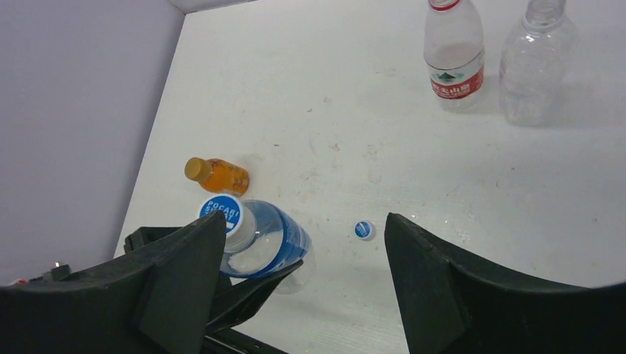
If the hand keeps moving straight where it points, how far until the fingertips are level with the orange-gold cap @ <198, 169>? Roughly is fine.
Approximately 275 millimeters.
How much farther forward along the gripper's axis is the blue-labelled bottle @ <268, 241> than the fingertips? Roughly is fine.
Around 26 millimeters to go.
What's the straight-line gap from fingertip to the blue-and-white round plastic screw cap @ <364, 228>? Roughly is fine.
The fingertips are 364 millimeters from the blue-and-white round plastic screw cap @ <364, 228>.
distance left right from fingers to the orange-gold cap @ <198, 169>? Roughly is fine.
185 millimeters left or so.
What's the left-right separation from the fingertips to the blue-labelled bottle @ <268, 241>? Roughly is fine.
My estimate is 26 millimeters left.
